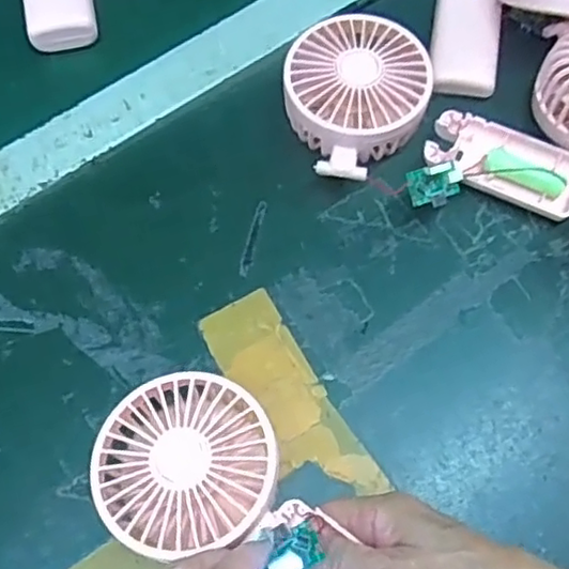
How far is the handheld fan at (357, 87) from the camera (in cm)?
42.0
